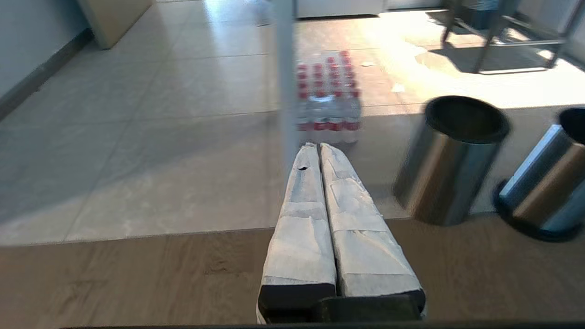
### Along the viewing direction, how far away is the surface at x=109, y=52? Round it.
roughly 193cm

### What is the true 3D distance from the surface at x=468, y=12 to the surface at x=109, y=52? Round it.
roughly 234cm

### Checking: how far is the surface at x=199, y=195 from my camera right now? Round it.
roughly 102cm

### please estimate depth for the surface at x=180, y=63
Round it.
roughly 178cm

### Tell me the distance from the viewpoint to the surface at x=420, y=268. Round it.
roughly 81cm

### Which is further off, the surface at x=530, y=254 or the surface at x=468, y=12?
the surface at x=468, y=12

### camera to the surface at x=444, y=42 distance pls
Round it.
roughly 189cm

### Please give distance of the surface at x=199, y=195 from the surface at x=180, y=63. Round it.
roughly 109cm

